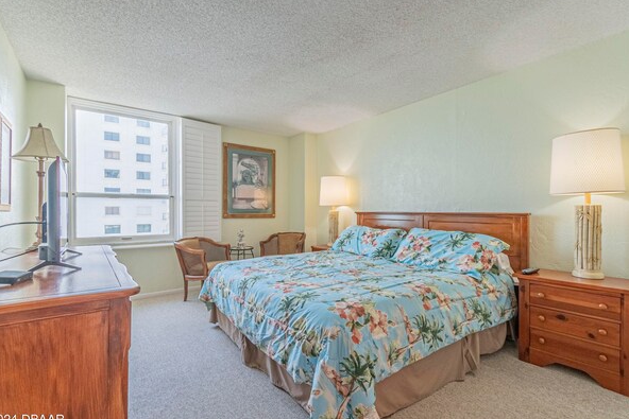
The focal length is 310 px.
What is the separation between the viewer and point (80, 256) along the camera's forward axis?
1879 mm

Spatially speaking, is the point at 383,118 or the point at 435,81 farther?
the point at 383,118

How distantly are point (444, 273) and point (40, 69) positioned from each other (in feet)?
13.5

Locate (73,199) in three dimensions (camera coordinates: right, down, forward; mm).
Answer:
(-2899, -113, 3816)

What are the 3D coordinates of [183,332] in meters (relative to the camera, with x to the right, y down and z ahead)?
(-1.28, 1.20, 3.05)

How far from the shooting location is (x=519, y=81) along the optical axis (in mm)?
2907

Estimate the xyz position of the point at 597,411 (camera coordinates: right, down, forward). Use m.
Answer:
(1.66, 1.18, 1.79)

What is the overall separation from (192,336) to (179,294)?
1615 mm

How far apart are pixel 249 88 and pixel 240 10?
1319 mm

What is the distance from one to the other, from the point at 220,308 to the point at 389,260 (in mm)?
1697

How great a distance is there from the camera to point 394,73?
9.85ft

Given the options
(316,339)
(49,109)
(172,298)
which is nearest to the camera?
(316,339)

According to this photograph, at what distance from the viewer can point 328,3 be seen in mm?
2026

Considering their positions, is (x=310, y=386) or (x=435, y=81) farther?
(x=435, y=81)

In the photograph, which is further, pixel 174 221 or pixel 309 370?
pixel 174 221

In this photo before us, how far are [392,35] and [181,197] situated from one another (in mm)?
3479

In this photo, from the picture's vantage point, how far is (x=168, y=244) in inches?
171

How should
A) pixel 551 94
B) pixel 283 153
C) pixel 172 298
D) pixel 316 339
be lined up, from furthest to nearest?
pixel 283 153, pixel 172 298, pixel 551 94, pixel 316 339

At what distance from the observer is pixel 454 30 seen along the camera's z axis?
89.7 inches

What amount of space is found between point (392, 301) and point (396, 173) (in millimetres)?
2448

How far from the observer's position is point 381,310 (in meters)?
1.78

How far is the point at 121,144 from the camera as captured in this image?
4142 millimetres

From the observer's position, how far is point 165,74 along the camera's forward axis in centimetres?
308
